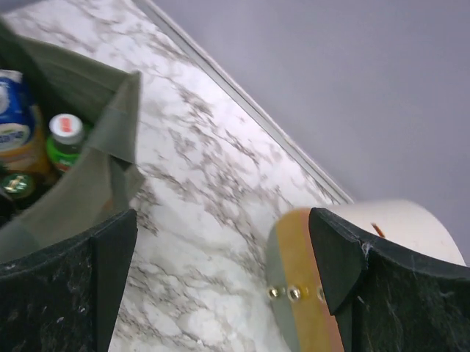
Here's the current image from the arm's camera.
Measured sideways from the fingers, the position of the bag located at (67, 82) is 16.8cm left.
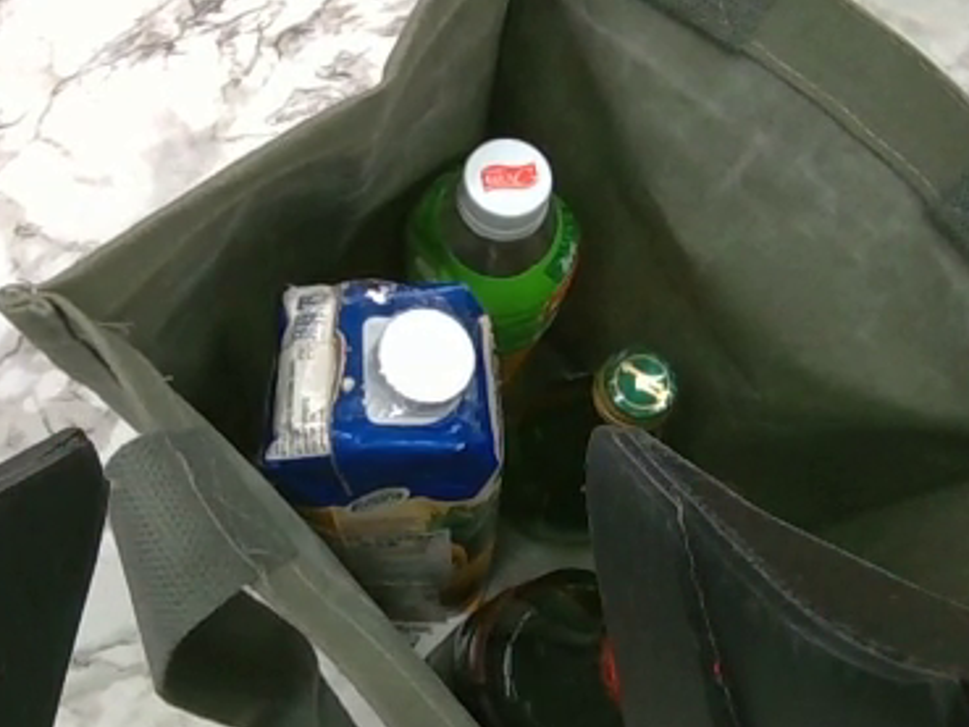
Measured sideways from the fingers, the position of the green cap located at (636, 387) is 9.1cm right.
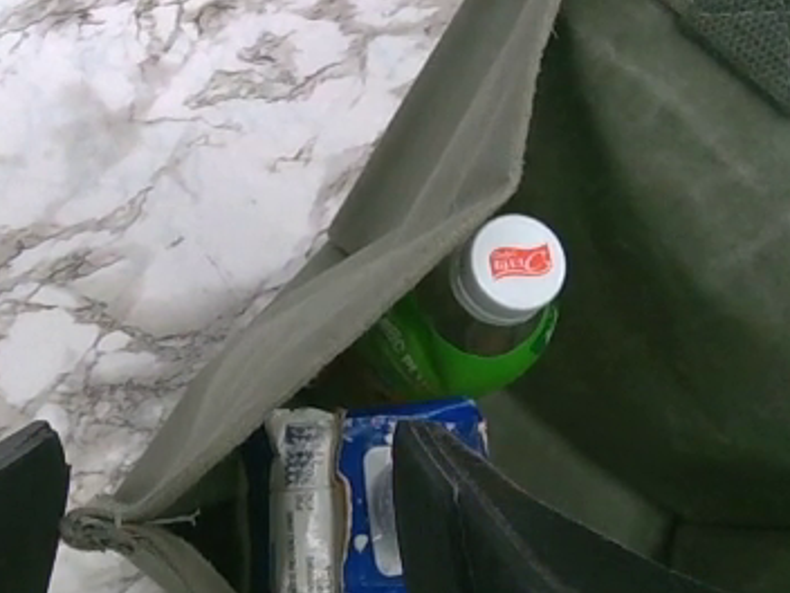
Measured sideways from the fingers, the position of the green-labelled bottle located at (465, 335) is 7.0cm right.
